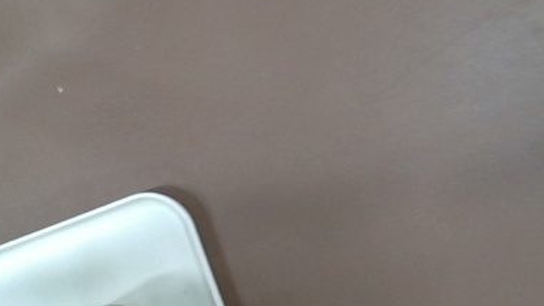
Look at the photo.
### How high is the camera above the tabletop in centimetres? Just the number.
36.1

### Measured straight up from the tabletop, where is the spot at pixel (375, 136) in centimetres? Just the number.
0.0

